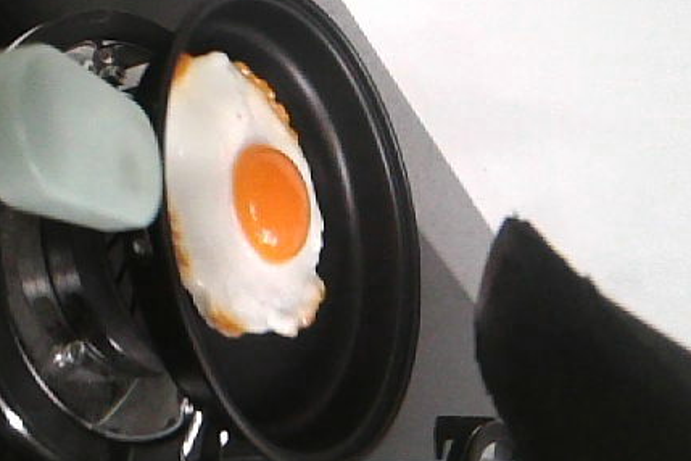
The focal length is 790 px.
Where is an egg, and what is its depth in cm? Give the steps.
Pixel: (245, 216)
Edge pixels: (222, 51), (262, 332)
Size in the image = sqrt((262 - 222)**2 + (332 - 51)**2) = 284 px
Actual size ~ 9.6 cm
Depth = focal length * actual size / size in the image = 790 * 9.6 / 284 = 26.7 cm
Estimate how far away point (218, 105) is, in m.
0.263
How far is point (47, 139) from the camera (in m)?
0.142
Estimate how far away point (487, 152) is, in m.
0.647
